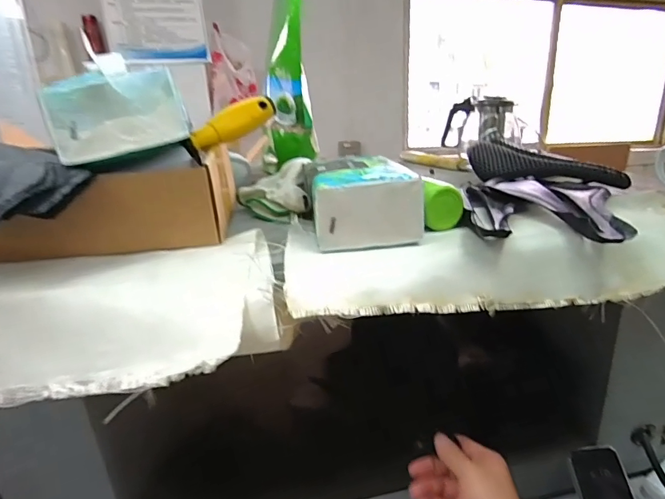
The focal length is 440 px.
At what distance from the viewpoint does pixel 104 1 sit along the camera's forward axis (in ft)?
7.355

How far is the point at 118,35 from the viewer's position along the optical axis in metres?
2.238

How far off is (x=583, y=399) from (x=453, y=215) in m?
0.378

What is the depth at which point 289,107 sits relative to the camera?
0.762 meters

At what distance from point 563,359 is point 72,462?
0.616 meters

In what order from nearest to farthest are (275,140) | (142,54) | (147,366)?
(147,366) → (275,140) → (142,54)

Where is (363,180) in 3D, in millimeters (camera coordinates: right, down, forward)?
(31, -63, 404)

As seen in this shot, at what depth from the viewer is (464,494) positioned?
42.2cm

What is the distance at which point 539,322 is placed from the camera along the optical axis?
636mm

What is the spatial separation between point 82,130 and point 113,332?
0.555 feet

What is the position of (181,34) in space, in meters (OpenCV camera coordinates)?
(-0.713, -1.051, 2.340)

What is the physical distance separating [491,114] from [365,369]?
1.870 ft

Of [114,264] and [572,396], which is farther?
[572,396]

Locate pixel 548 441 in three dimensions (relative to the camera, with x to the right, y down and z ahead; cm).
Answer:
(33.5, 29.8, 63.9)

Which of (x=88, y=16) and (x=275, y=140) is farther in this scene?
(x=88, y=16)

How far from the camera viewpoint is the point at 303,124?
0.774 m

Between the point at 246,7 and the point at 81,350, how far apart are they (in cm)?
237.0

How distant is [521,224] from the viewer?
1.508 feet

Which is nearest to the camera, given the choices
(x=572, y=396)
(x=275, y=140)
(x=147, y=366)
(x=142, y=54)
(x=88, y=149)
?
(x=147, y=366)

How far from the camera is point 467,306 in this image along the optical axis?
400mm

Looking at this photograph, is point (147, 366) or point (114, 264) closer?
point (147, 366)

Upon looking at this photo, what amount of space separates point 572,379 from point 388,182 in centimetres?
44.6

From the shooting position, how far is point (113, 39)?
224.0 cm
